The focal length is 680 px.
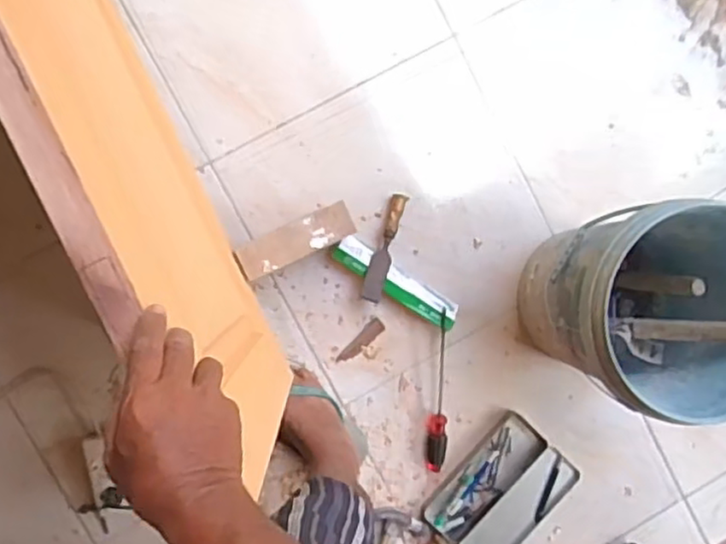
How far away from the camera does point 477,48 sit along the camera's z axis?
1286 millimetres

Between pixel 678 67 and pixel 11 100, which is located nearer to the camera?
pixel 11 100

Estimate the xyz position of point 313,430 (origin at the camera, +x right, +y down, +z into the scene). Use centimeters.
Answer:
(-8.5, 26.8, 114.6)

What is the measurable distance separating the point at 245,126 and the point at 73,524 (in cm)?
76.5

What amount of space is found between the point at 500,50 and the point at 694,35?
39.7 centimetres

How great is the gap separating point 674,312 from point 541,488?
1.357 feet

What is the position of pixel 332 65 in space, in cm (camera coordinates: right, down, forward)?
(-5.6, -37.5, 124.2)

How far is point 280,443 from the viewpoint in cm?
121.9

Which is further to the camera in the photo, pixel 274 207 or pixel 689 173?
pixel 689 173

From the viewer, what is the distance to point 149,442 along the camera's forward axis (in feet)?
1.538

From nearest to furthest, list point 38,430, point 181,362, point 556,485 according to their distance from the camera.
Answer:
point 181,362, point 38,430, point 556,485

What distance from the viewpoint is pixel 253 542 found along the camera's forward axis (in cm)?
43.7

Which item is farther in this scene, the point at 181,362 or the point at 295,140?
the point at 295,140

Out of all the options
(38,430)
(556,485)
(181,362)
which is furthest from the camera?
(556,485)

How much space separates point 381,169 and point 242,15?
14.58 inches

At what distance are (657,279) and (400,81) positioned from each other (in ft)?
1.900

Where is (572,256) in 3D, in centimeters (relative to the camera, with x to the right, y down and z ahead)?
(33.2, -2.4, 108.7)

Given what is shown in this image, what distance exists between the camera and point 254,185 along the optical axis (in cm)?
121.1

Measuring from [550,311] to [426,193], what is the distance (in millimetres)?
315

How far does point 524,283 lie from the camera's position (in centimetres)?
126.4

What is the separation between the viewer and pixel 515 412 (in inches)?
51.11

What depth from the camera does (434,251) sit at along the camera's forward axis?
1.253m

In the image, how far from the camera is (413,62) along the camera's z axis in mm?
1249
